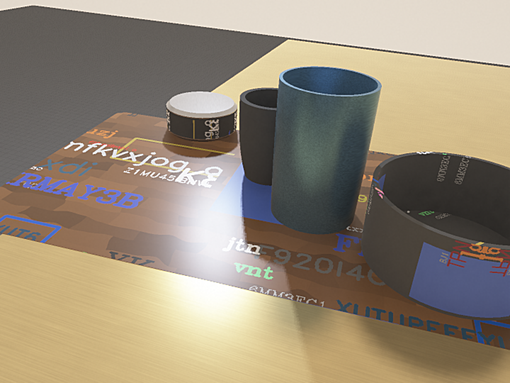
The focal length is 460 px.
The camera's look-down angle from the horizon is 30°.
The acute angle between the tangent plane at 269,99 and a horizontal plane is 90°.
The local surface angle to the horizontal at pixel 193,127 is 90°.
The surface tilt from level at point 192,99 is 0°.
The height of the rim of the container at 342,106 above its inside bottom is 11.7 centimeters.
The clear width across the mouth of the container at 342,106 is 7.4 centimeters.
